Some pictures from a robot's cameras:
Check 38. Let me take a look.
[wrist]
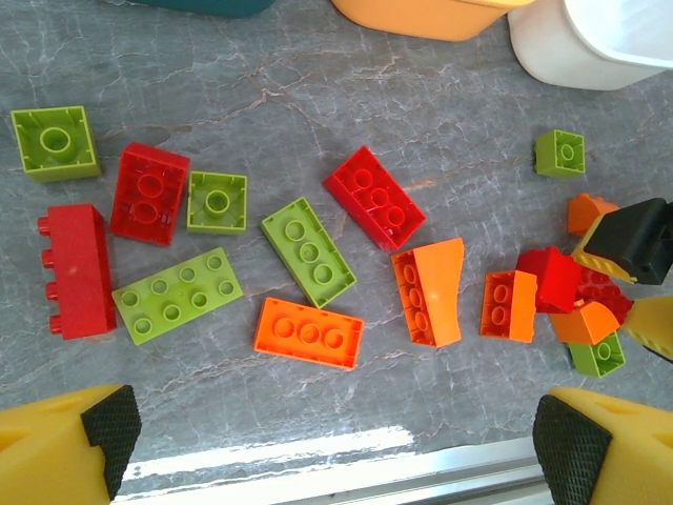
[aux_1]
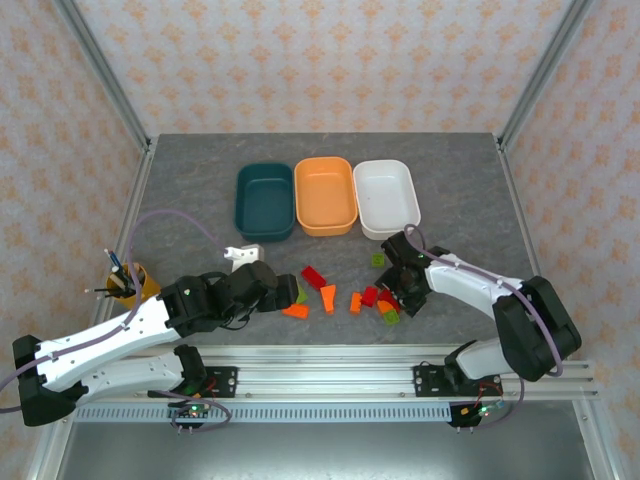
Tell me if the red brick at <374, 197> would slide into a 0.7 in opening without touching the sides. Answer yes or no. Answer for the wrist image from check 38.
No.
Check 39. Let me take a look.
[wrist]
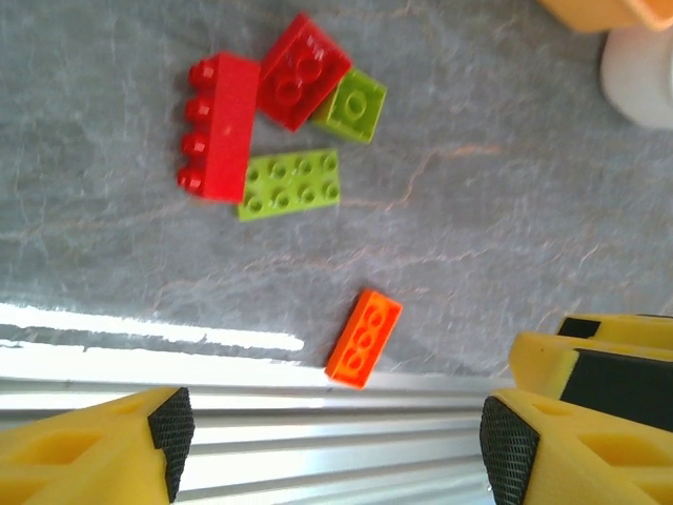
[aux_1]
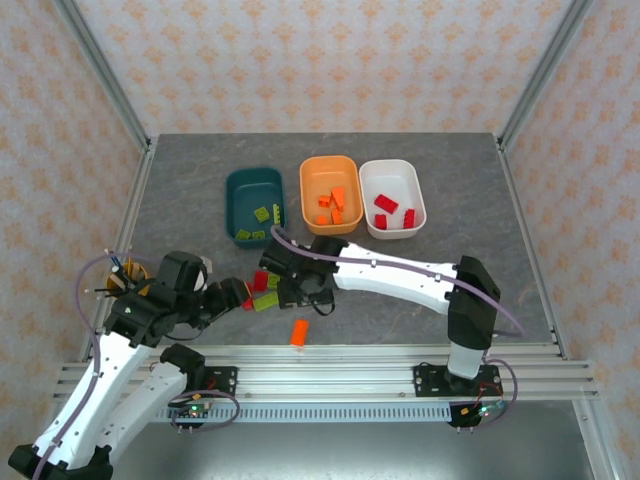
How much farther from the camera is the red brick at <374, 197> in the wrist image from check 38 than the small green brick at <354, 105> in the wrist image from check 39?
1.6 in.
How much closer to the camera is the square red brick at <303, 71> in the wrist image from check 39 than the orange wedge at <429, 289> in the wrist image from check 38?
2.1 in.
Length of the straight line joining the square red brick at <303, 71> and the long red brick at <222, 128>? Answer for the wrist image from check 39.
2.2 in.
